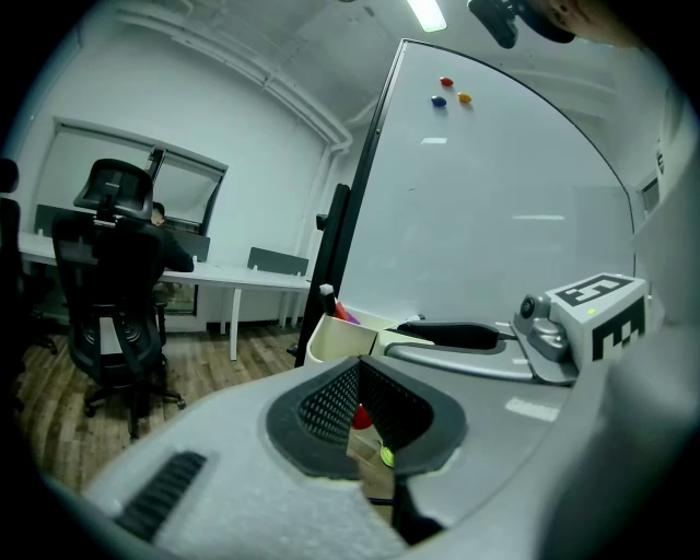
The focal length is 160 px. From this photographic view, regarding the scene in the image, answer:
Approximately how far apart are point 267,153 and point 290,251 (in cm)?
123.6

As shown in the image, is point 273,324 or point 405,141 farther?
point 273,324

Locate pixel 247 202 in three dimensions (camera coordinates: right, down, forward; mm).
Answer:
(-1149, -817, 1545)

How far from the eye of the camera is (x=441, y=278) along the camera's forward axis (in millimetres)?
211

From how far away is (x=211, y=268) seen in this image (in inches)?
46.22

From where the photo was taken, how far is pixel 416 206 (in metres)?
0.21

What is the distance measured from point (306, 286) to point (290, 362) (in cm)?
80.4

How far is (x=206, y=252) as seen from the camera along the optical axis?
49.86 inches

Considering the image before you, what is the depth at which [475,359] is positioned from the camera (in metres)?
0.08

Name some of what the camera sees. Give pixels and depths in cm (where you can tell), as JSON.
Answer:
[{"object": "white desk", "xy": [235, 279], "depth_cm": 112.9}, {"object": "office chair", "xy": [115, 295]}]

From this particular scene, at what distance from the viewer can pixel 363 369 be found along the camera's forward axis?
0.10 meters

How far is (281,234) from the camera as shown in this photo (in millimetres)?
1951

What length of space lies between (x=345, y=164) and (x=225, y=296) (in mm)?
2425

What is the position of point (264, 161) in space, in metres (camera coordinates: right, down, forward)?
(-1.008, -1.324, 1.522)

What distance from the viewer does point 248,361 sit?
4.182 ft

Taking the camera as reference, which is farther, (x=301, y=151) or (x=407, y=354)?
(x=301, y=151)

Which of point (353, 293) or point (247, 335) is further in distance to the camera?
point (247, 335)

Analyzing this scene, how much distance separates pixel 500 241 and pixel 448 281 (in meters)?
0.11
